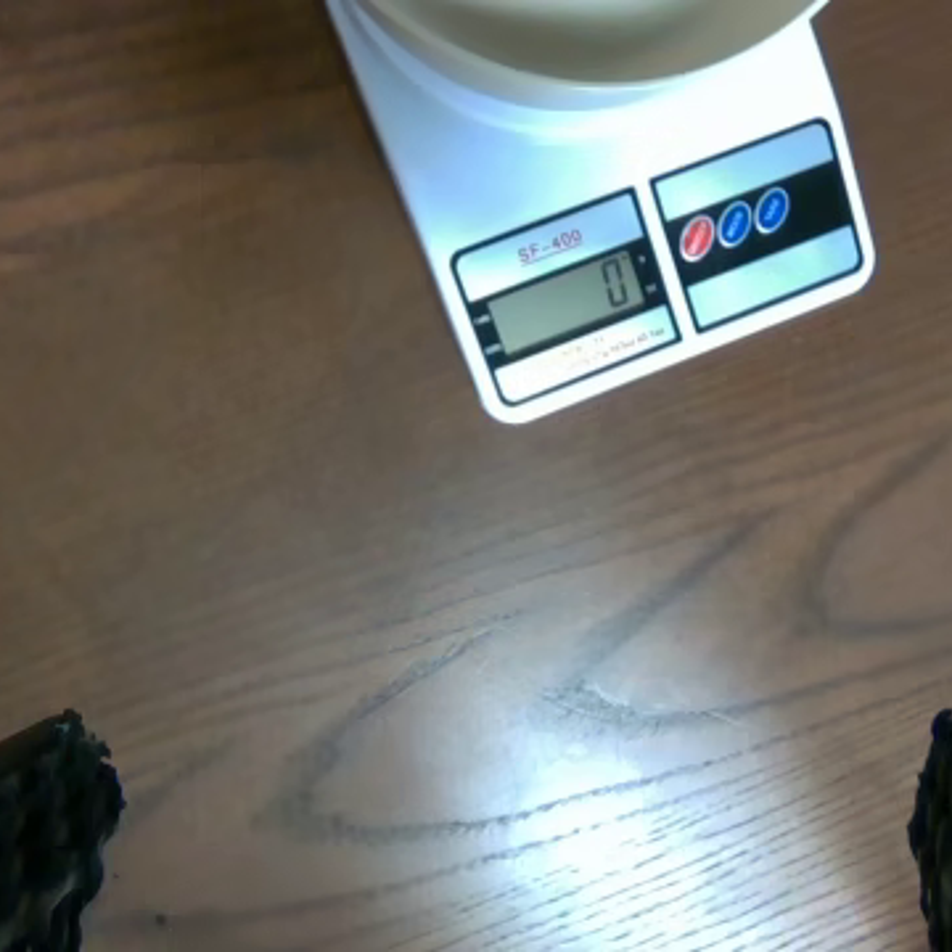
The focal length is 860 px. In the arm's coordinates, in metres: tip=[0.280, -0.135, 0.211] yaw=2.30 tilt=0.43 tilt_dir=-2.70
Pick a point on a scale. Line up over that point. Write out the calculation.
Scale: pixel (641, 223)
Where the gripper would land: (442, 543)
Gap right in the image ≈ 0.066 m
Gap up in the image ≈ 0.111 m
Image right, in the arm's axes = (cos(yaw), sin(yaw)) = (cos(2.30), sin(2.30)) = (-0.666, 0.746)
Image up, in the arm's axes = (-sin(yaw), cos(yaw)) = (-0.746, -0.666)
Move = gap right * image right + gap up * image up = 0.066 * (-0.666, 0.746) + 0.111 * (-0.746, -0.666) = (-0.127, -0.025) m
Target = tip + move = (0.280, -0.135) + (-0.127, -0.025) = (0.153, -0.160) m
Length of the move = sqrt((-0.127)^2 + (-0.025)^2) = 0.129 m
Lined up to begin with (within 0.02 m)? 0.129 >= 0.02, so no
